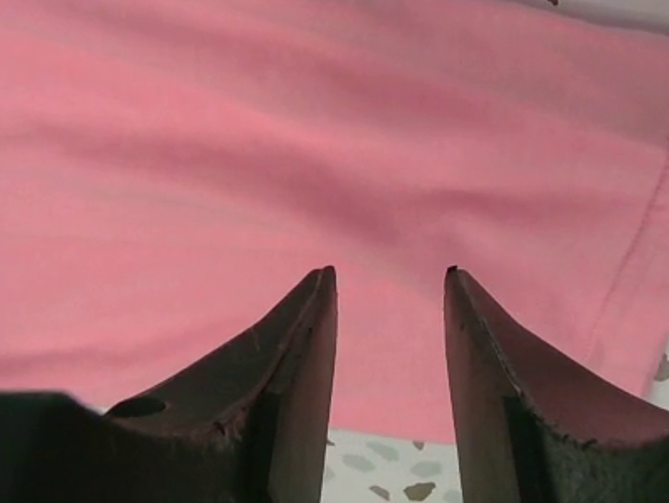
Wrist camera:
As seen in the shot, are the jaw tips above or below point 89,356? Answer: above
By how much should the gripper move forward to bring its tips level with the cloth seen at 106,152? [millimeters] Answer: 71 millimeters
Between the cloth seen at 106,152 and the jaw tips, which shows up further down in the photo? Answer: the jaw tips
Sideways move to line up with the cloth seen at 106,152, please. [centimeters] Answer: left by 9.4 centimeters
